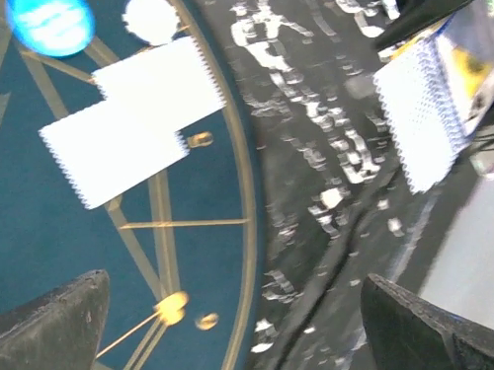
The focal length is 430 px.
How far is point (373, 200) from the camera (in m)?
0.476
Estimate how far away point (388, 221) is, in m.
0.492
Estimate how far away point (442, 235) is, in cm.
54.3
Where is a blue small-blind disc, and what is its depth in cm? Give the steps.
Location: (50, 16)
Edges: (9, 23), (94, 23)
Apparent size = 94 - 9 = 85 px
Real size ≈ 5.4 cm
Depth = focal length · real size / apparent size = 430 · 5.4 / 85 = 27.3 cm
